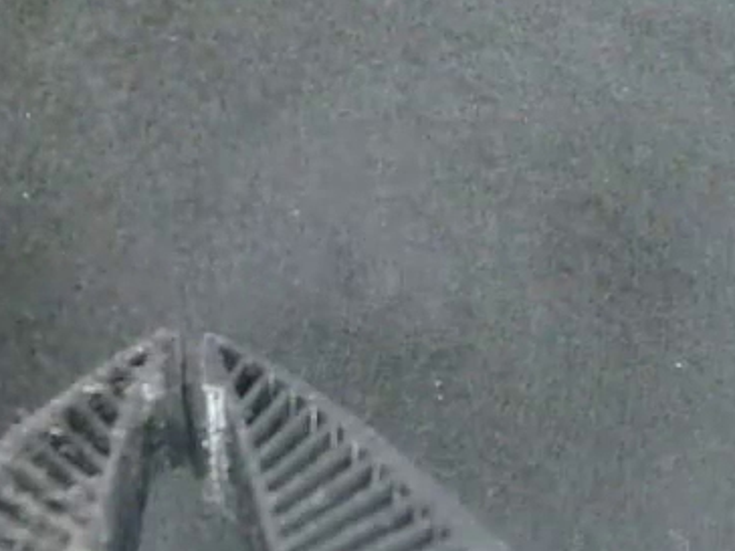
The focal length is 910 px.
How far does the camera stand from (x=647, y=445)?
181mm

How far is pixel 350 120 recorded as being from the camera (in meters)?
0.174

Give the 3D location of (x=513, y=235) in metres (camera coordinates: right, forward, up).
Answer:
(0.028, 0.179, 0.008)

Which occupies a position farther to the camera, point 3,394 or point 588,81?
point 588,81

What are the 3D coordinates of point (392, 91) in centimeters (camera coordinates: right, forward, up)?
(0.5, 17.8, 3.6)

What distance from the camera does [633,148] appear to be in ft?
0.629

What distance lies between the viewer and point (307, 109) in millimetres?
172

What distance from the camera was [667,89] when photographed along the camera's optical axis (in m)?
0.197

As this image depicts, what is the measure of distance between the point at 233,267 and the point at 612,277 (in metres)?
0.075

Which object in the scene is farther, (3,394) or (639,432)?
(639,432)

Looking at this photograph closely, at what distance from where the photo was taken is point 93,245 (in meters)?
0.155

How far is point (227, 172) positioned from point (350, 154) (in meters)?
0.024

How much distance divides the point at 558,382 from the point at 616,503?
2.4 cm

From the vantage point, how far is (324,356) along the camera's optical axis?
0.164 m

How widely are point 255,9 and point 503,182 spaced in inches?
2.30

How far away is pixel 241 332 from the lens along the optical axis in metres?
0.161

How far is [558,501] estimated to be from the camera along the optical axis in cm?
17.3

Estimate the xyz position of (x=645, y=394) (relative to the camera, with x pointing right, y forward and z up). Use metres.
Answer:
(0.052, 0.183, -0.022)

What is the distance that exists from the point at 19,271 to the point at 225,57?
0.180ft

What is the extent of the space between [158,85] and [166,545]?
0.263 feet
